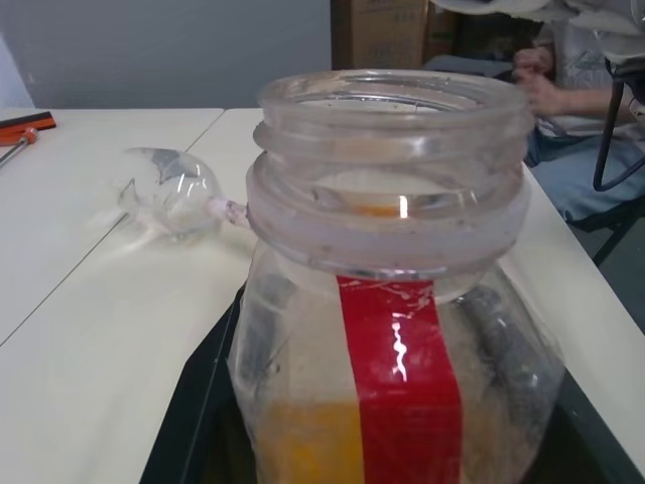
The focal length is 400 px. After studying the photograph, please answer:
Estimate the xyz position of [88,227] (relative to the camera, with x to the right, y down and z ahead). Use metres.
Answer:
(-0.215, -0.015, 0.361)

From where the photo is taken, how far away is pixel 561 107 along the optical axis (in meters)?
0.877

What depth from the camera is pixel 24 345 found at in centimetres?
25.2

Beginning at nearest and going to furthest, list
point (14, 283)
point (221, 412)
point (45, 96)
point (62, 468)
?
point (221, 412), point (62, 468), point (14, 283), point (45, 96)

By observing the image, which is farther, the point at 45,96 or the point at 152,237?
the point at 45,96

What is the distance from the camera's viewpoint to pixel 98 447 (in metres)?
0.196

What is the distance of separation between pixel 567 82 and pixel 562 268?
0.827 metres

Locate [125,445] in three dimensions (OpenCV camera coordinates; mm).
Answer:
(-99, 100, 196)

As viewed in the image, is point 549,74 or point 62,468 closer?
point 62,468

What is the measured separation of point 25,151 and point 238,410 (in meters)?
0.619

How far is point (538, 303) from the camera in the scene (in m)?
0.264

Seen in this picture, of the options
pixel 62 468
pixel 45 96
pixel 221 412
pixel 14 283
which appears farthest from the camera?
pixel 45 96

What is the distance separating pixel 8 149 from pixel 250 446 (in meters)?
0.641

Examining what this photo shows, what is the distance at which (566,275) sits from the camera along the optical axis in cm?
28.6

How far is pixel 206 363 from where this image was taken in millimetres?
68

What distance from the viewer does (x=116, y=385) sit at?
0.737 ft

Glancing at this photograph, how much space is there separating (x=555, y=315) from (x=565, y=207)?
0.781 meters

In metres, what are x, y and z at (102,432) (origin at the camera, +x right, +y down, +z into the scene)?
(-0.114, 0.097, 0.202)

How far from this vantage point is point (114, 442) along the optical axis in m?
0.198

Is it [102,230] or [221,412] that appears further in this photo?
[102,230]

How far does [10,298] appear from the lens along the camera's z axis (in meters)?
0.288

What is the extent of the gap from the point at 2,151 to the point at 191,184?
39.4 centimetres

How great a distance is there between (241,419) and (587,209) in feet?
3.491
